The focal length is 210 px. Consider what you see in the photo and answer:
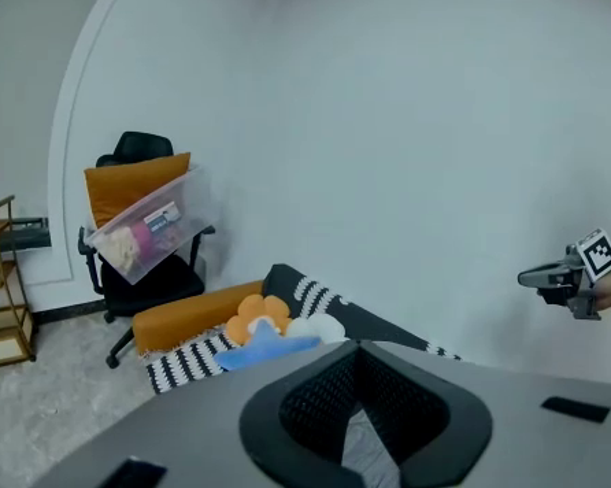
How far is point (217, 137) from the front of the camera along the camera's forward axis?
138.9 cm

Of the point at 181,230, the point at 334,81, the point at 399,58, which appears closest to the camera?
the point at 399,58

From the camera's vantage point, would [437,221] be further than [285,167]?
No

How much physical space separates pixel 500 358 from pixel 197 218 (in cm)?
148.7

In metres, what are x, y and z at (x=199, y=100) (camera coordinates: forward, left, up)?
(1.195, 0.749, 0.926)

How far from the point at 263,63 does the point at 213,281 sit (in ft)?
5.357

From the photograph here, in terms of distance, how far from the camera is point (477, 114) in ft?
1.551

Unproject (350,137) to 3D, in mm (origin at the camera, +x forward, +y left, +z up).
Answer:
(808, -175, 456)

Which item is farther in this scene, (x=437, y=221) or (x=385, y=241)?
(x=385, y=241)

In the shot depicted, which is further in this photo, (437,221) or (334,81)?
(334,81)

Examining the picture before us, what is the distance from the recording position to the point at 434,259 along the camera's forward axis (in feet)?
2.055

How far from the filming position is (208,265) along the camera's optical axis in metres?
1.621

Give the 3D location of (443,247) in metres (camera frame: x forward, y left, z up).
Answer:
(0.605, -0.466, -0.015)

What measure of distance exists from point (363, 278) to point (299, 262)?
1.159 feet

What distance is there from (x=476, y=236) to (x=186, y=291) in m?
1.330

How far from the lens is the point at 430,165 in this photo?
0.606 m

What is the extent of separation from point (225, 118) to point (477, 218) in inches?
64.76

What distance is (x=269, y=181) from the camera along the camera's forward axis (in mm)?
1152

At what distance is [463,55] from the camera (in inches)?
17.89

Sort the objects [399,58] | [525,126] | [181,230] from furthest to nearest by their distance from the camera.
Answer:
1. [181,230]
2. [399,58]
3. [525,126]

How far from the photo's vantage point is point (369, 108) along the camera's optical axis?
73.7 cm

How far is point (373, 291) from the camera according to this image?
795 mm

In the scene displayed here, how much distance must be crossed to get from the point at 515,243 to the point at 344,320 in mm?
695
